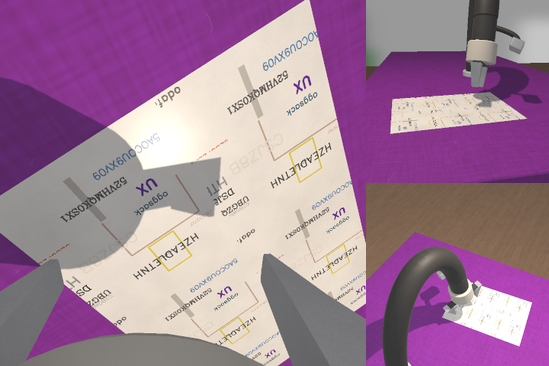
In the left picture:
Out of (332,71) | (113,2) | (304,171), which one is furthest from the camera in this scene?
(304,171)

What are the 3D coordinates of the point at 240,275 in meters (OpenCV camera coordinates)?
(0.046, 0.074, 0.199)

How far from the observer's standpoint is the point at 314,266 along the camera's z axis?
0.220 metres

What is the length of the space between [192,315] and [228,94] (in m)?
0.169

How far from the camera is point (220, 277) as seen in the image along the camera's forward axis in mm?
194

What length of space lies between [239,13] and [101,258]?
0.526 feet

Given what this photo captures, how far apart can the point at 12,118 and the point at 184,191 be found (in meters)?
0.096

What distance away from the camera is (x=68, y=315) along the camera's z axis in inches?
6.65

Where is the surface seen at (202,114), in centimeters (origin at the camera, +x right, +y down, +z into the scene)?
(1.1, -3.9, 14.2)

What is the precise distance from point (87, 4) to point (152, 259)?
145mm

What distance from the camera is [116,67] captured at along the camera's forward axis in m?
0.123

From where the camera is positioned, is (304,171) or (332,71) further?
(304,171)

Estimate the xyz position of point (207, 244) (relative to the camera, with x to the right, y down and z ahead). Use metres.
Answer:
(0.018, 0.045, 0.179)

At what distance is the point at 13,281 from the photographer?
14.9cm

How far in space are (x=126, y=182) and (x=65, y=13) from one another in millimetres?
84

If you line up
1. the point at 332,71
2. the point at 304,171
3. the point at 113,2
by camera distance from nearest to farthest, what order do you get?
the point at 113,2, the point at 332,71, the point at 304,171

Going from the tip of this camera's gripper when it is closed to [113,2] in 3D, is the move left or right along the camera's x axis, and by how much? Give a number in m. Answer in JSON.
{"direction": "left", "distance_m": 0.021}

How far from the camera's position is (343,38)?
0.149 metres

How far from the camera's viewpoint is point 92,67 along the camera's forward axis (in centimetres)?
12.0

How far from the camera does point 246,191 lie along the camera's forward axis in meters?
0.170

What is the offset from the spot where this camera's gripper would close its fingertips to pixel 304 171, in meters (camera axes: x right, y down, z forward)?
(0.098, -0.052, 0.052)

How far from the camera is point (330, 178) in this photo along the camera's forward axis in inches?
7.36

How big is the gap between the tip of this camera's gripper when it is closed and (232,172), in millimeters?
75

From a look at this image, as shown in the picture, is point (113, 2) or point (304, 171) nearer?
point (113, 2)

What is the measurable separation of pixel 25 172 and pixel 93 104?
0.163 ft
